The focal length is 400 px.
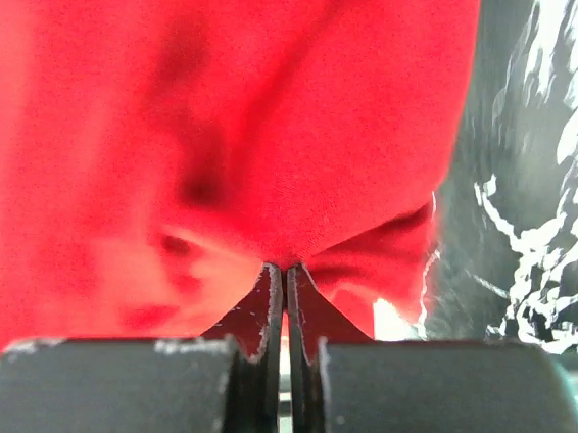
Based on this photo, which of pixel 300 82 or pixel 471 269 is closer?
pixel 300 82

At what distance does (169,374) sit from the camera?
0.032 m

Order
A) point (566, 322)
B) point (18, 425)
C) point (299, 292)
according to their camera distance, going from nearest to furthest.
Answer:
1. point (18, 425)
2. point (299, 292)
3. point (566, 322)

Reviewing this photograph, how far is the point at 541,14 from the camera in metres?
0.178

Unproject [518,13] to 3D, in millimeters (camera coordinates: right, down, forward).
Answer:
(104, -92, 179)

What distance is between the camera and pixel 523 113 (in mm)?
197

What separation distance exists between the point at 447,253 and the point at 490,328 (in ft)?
0.211

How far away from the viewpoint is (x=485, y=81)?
0.192 m

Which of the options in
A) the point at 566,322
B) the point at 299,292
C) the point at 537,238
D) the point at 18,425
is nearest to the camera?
the point at 18,425

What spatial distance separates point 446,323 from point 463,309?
0.046 ft

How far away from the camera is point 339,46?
0.159m

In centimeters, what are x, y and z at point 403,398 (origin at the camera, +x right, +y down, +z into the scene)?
(0.9, 1.4, 3.1)

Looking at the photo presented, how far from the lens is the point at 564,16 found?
17.7 centimetres

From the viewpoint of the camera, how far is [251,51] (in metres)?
0.161

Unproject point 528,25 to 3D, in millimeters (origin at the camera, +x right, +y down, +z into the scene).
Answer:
(109, -87, 180)

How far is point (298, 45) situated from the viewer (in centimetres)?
15.9

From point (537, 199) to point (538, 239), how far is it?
0.025 metres

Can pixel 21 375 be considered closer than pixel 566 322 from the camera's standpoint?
Yes

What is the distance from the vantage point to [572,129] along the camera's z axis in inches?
7.75

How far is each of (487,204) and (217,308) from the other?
6.10 inches

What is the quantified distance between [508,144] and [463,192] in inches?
1.28

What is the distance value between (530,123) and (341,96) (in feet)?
0.347

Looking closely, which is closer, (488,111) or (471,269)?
(488,111)
